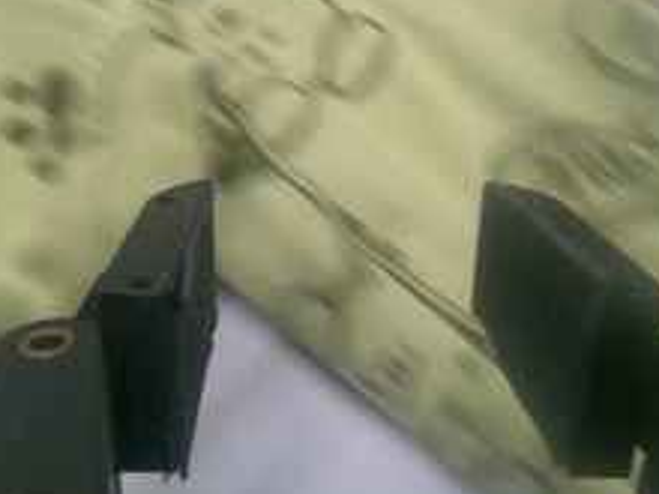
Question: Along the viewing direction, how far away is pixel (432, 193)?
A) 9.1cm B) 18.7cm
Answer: B)

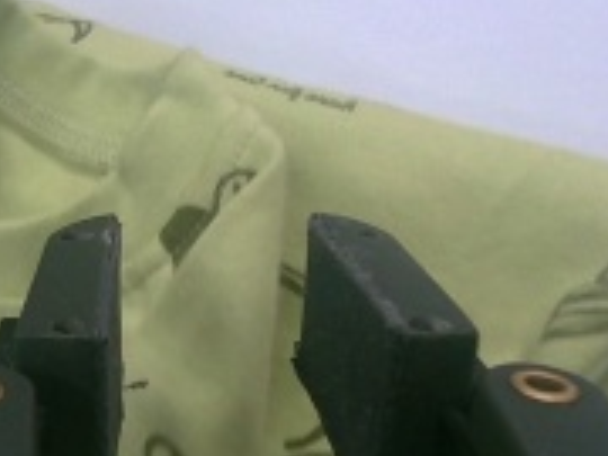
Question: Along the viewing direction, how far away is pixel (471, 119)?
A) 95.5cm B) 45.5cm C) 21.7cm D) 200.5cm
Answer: C)

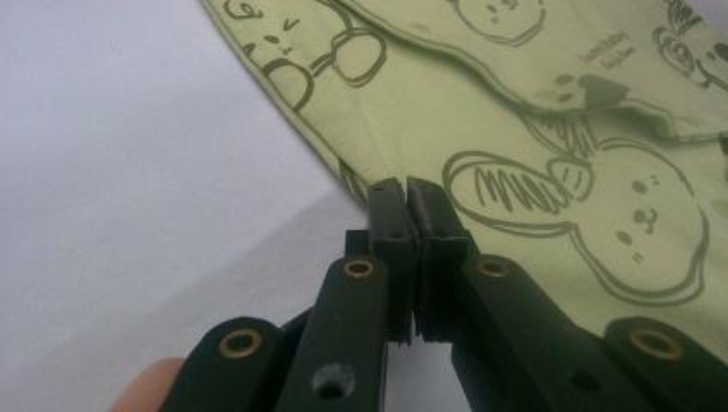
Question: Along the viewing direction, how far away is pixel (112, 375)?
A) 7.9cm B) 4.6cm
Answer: A)

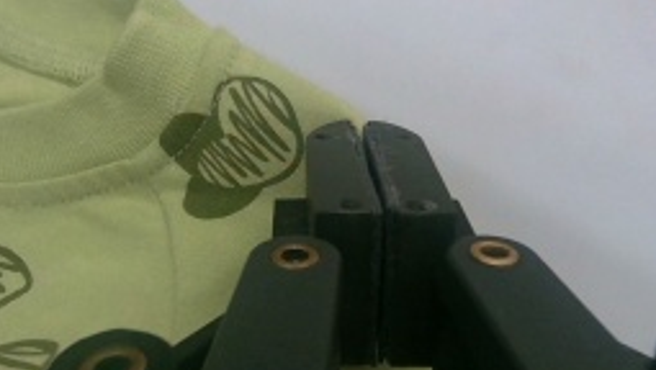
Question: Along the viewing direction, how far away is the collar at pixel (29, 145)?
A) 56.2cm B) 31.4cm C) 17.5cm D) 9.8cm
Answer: C)

